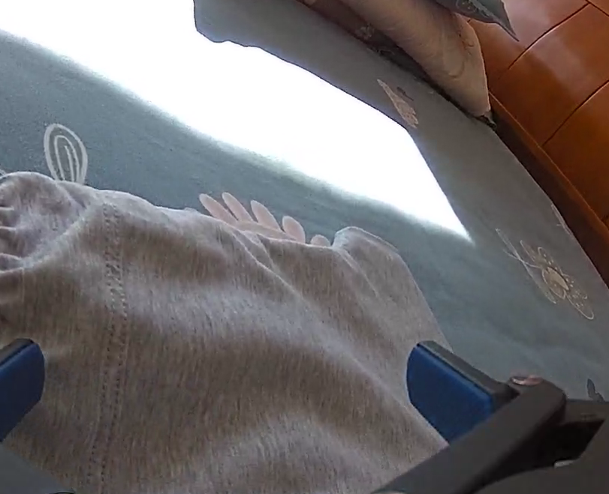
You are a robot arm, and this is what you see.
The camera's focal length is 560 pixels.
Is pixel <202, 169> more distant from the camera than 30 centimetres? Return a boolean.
true

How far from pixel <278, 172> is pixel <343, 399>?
~24 centimetres

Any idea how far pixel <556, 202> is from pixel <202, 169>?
~103 centimetres

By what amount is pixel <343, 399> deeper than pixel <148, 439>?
~8 centimetres

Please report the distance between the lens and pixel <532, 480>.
~7 centimetres

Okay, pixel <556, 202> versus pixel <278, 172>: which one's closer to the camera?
pixel <278, 172>

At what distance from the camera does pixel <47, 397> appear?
~15 centimetres

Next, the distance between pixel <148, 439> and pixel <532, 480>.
~14 centimetres

